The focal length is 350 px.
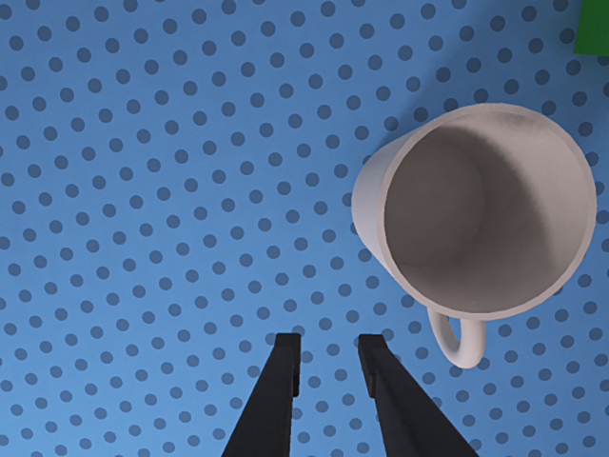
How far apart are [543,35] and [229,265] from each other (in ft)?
0.764

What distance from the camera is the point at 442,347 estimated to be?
18.2cm

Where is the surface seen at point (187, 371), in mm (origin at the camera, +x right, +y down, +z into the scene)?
(-78, 96, 233)

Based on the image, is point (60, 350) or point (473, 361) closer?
point (473, 361)

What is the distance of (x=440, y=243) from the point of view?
0.705 feet

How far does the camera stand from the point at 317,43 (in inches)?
8.09

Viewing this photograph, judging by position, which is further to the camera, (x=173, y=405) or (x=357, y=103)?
(x=173, y=405)

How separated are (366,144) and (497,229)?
8.9 cm

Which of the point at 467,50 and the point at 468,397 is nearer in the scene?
the point at 467,50

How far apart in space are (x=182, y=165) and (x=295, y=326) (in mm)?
125

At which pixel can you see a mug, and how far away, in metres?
[478, 216], 0.212 metres

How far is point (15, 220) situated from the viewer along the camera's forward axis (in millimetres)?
222

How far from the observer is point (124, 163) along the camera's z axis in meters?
0.216

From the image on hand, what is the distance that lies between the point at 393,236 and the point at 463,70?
0.349ft

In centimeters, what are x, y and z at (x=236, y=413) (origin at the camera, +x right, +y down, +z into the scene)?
(-4.6, 12.6, 23.6)

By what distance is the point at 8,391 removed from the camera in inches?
9.35

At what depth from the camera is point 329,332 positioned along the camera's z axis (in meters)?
0.228

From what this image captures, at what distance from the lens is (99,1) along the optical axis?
205 millimetres
